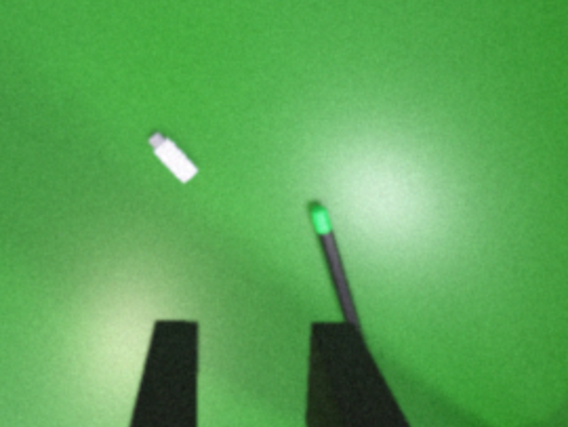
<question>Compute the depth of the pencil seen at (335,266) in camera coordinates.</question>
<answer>344 mm</answer>
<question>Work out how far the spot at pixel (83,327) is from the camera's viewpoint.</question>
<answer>337 mm</answer>
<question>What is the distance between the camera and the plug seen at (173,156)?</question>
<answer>298 mm</answer>
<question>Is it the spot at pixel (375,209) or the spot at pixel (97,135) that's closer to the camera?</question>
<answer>The spot at pixel (97,135)</answer>
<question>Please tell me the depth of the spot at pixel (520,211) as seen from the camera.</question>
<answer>364 mm</answer>
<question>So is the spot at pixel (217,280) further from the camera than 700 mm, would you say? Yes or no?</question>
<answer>No</answer>
